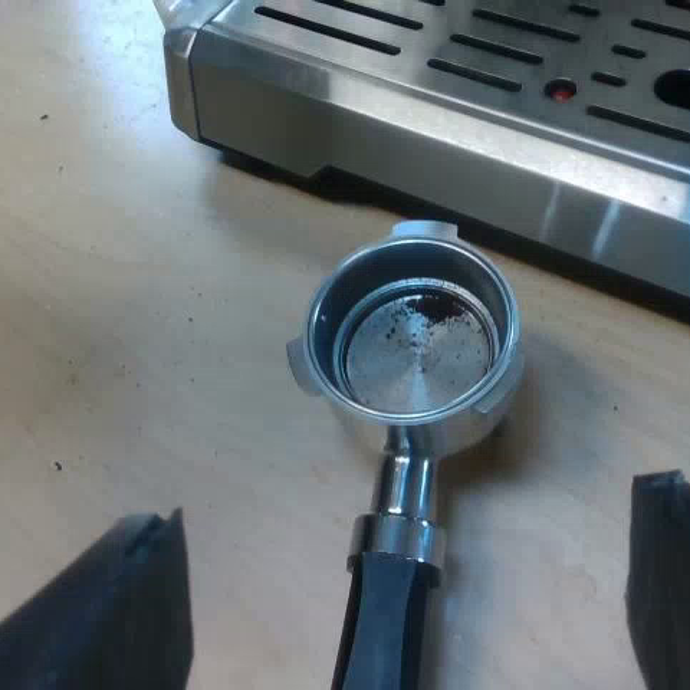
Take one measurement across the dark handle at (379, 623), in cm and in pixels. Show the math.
Actual span ≈ 2.0 cm
Edge pixels: (345, 619), (423, 630)
Apparent span = √((423 − 345)² + (630 − 619)²) = 79 px
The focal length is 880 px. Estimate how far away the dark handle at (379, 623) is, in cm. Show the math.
Distance from the camera = focal length × actual span / apparent span = 880 × 2.0 / 79 = 22.3 cm
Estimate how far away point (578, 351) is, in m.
0.302
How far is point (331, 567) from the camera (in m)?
0.269
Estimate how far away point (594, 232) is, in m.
0.283
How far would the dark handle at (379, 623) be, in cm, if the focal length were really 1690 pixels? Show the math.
Distance from the camera = focal length × actual span / apparent span = 1690 × 2.0 / 79 = 42.8 cm
